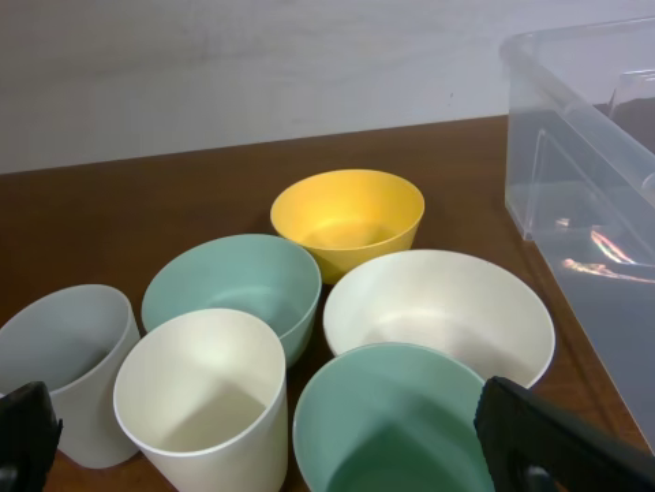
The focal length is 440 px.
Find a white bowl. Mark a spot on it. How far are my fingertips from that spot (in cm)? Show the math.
Where the fingertips would meet: at (267, 404), depth ≈ 9.5 cm
White bowl: at (426, 298), depth ≈ 29.6 cm
Ahead = object depth - fingertip depth = 29.6 - 9.5 = 20.1 cm
Right of the fingertips ≈ 10.4 cm
Down from the fingertips ≈ 0.0 cm
Total distance = √(ahead² + right² + down²) = √(20.1² + 10.4² + 0.0²) = 22.6 cm
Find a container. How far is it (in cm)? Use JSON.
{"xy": [607, 79], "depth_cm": 34.4}
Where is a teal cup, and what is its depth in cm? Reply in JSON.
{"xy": [250, 272], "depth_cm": 34.5}
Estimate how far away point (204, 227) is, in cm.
45.2
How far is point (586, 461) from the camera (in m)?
0.07
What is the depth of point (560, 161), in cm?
25.3
